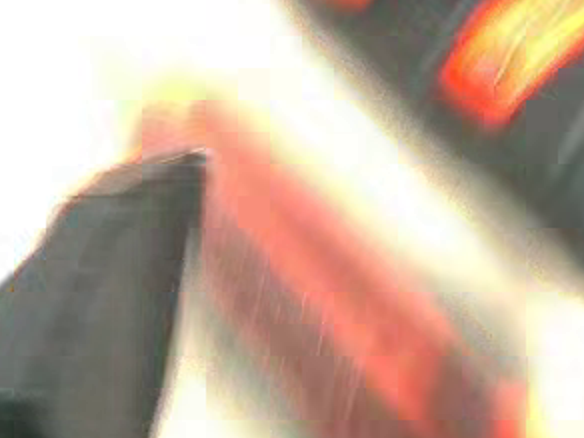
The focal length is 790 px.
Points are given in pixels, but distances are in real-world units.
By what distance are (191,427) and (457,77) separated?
79mm

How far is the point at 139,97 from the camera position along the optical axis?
0.16 metres

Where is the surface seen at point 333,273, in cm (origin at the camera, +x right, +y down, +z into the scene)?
(0.7, 0.9, 14.0)

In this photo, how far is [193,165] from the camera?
110 mm

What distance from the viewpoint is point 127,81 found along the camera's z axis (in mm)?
159

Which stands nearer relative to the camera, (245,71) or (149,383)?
(149,383)

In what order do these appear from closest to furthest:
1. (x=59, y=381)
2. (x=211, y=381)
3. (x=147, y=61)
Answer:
1. (x=59, y=381)
2. (x=211, y=381)
3. (x=147, y=61)

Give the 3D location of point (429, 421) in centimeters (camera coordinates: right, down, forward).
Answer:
(2.2, 3.3, 13.1)

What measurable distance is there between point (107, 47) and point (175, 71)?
0.050 feet

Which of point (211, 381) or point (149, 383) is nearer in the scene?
point (149, 383)

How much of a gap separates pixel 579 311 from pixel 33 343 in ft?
0.35

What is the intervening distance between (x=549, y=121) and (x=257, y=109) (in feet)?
0.19

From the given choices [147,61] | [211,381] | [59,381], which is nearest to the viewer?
[59,381]

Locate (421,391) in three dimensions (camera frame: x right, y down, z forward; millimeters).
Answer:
(22, 28, 133)

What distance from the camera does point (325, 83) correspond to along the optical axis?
16.3 cm

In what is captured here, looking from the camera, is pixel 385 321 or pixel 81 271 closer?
pixel 81 271

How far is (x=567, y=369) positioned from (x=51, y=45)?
0.12 meters

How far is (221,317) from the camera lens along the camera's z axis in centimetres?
13.8

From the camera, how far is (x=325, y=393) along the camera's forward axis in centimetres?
13.2

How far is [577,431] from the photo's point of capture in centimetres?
13.7

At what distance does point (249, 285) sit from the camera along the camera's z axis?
0.457ft

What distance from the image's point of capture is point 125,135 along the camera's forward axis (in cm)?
15.3

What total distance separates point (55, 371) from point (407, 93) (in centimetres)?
10.5
